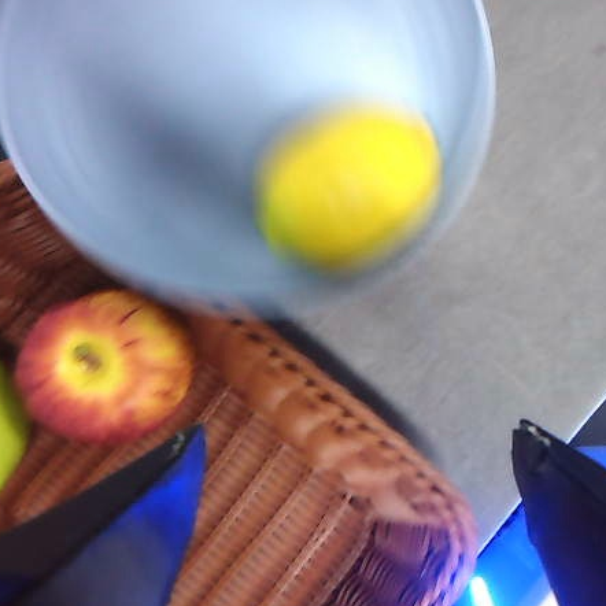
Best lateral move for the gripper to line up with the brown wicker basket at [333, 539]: left.
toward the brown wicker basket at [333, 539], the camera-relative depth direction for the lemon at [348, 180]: farther
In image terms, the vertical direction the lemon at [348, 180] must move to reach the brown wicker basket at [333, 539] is down.
